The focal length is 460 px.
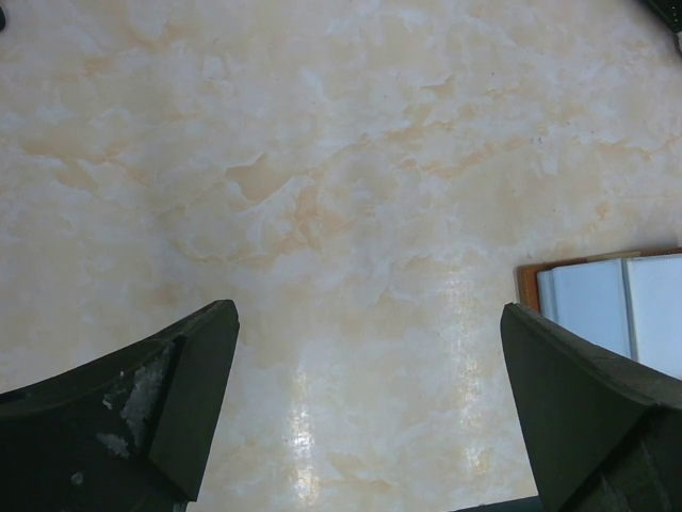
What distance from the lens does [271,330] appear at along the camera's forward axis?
1.018 ft

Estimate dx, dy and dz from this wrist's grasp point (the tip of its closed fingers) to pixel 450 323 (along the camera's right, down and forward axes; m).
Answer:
(0.070, 0.029, 0.178)

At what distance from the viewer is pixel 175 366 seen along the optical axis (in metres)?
0.105

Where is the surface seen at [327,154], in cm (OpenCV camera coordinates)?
(-0.9, -7.0, 31.9)

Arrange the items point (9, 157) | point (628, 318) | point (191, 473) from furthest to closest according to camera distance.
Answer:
point (628, 318) → point (9, 157) → point (191, 473)

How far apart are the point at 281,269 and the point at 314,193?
56 mm

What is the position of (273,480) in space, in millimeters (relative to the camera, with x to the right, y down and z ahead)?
(-45, 149, 307)

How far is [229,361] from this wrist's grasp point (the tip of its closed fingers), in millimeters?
45

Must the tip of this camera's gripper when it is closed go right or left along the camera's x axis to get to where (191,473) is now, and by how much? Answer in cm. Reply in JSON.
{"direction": "left", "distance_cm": 4.5}

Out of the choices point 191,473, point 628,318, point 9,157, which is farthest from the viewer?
point 628,318

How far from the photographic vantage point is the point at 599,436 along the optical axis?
83mm

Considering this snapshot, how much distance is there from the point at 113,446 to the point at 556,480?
0.093 metres

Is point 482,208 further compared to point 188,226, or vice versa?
point 482,208

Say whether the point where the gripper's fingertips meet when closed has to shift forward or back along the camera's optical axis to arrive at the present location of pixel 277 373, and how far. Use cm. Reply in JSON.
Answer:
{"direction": "forward", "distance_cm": 16.1}

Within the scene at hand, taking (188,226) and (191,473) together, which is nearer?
(191,473)

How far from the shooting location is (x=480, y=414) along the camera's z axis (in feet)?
1.074

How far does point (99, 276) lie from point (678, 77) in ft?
1.515

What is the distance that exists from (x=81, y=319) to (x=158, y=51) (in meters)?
0.179

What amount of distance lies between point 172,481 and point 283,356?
20.7cm

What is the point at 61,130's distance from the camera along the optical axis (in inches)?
11.71

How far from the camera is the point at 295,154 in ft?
1.037

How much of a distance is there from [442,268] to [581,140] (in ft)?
0.496

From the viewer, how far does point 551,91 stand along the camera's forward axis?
0.344 m

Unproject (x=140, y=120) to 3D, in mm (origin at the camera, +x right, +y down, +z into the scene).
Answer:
(-130, -88, 304)

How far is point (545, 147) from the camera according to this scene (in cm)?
34.1

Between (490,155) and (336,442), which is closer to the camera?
(336,442)

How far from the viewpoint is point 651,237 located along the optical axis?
351mm
